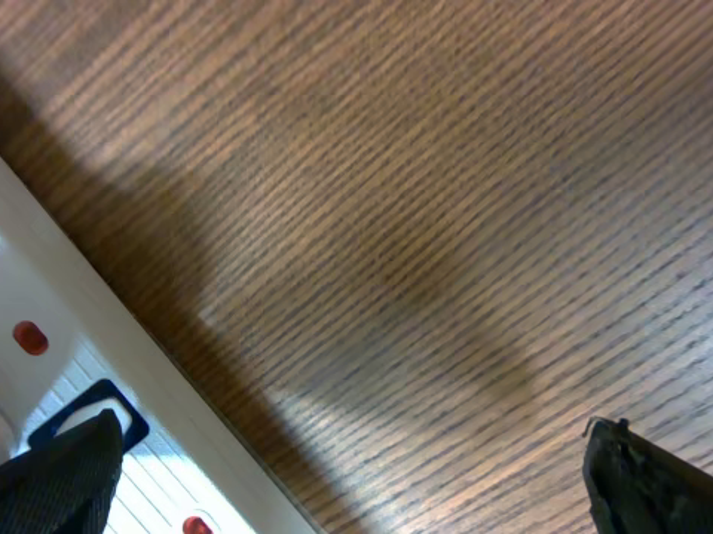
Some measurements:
1. Where along the depth axis is pixel (528,393), counting from the camera?
The camera depth at pixel (528,393) is 11.1 centimetres.
2. Looking at this photo, what's the depth of pixel (109,417)?
The camera depth at pixel (109,417) is 9.1 centimetres.
3. I'd like to know the distance between pixel (39,472) and pixel (528,393).
The estimated distance from pixel (528,393) to pixel (39,472) is 9.5 centimetres.
4. I need the actual distance from pixel (131,83) to pixel (119,481), not the on-screen one.
Straight-line distance, pixel (131,83) to pixel (119,481): 8.7 centimetres.
5. How far apart are pixel (627,57) and pixel (109,417) in real space, point to point?
The Euclidean distance from pixel (627,57) to pixel (109,417) measures 12.4 centimetres.
6. Is pixel (82,482) more distant from the camera than 5 centimetres? (Y/N)
Y
7. Given 5 centimetres, is pixel (131,83) nearer the camera than that? (Y/N)
N
